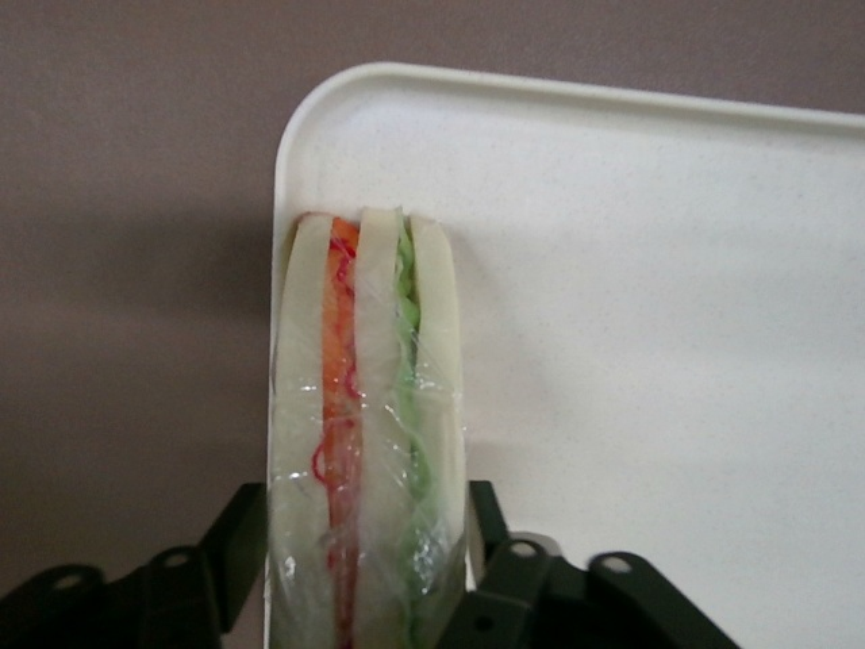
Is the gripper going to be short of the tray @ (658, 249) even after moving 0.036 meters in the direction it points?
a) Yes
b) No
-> b)
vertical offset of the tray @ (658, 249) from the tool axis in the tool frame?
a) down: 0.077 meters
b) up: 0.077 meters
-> b)
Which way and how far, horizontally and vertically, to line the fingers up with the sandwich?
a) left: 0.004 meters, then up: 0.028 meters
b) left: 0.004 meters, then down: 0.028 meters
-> a)
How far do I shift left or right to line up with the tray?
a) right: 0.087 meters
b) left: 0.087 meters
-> a)
